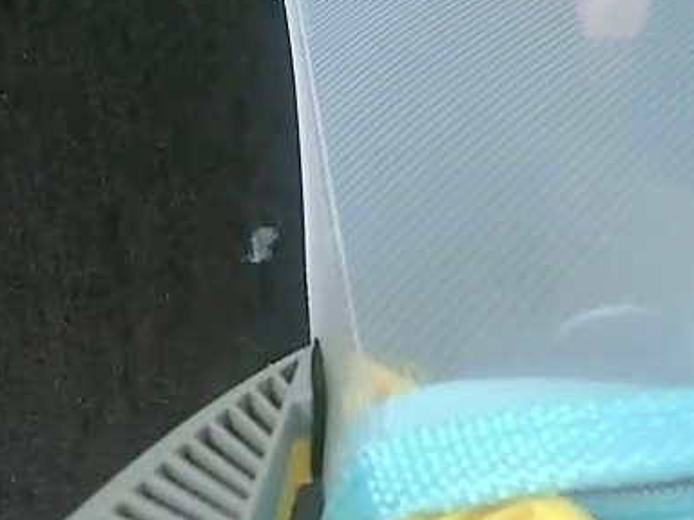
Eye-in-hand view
Could you estimate how far the surface at column 67, row 53 is from the camera, in centimetres? Answer in JSON.
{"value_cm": 32.0}

Quick one: depth of the surface at column 165, row 24, in centimetres? Answer in JSON.
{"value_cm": 31.7}

Need depth of the surface at column 104, row 144 from the camera. Give it in centimetres. Answer in JSON.
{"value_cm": 31.3}

